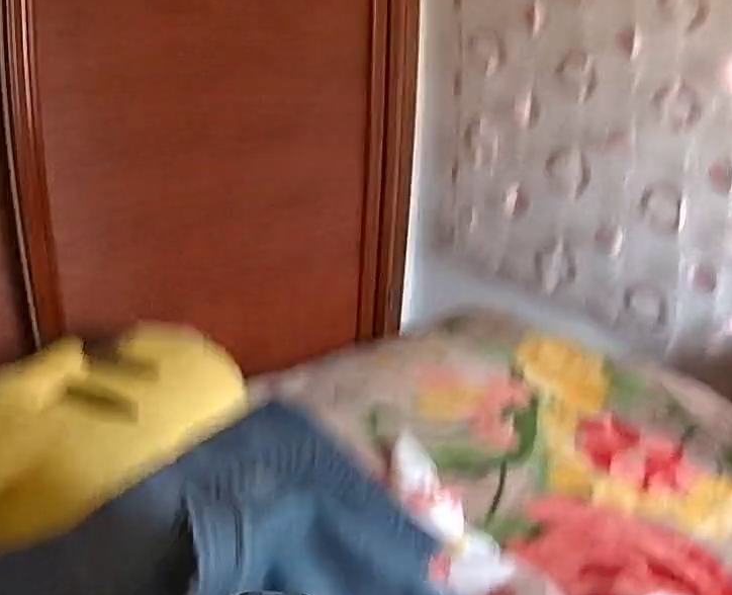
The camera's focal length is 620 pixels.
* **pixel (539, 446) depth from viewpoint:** 97 centimetres
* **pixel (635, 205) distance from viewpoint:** 186 centimetres
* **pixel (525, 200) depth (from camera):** 210 centimetres
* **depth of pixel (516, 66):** 200 centimetres
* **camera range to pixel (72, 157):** 79 centimetres
